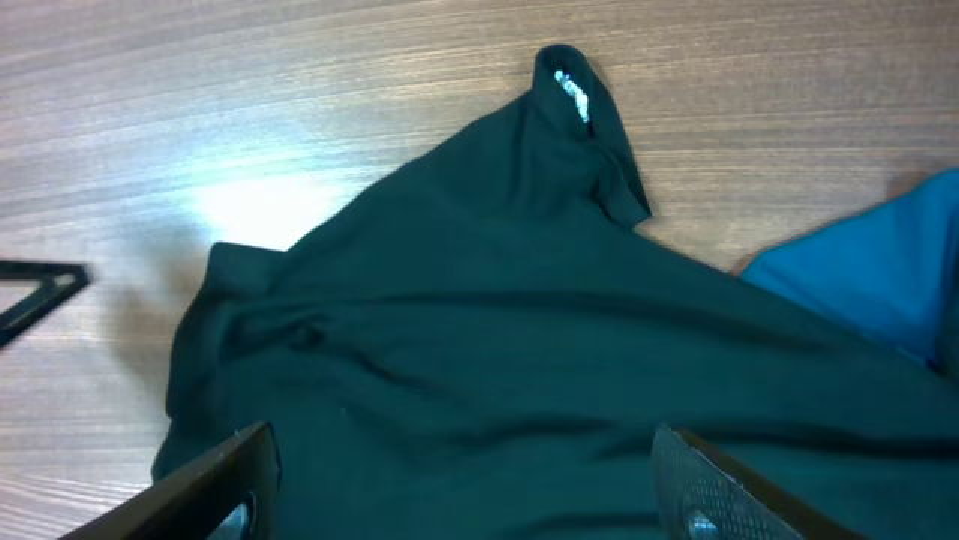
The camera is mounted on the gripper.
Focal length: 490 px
The correct sideways move for the gripper to avoid the blue fabric at 863,270 is to the left.
In this photo, the way the cloth at 468,345 must go, left or right, to reach the blue fabric at 863,270 is right.
